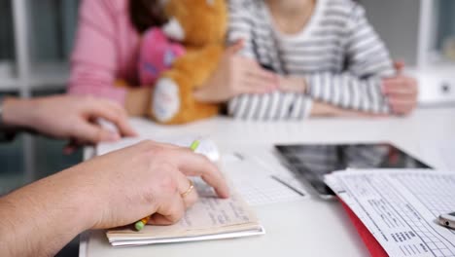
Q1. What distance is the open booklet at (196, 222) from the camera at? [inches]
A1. 33.9

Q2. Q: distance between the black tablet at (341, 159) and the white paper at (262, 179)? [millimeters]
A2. 125

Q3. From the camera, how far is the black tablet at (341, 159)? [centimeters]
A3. 105.8

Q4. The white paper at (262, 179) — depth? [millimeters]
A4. 994

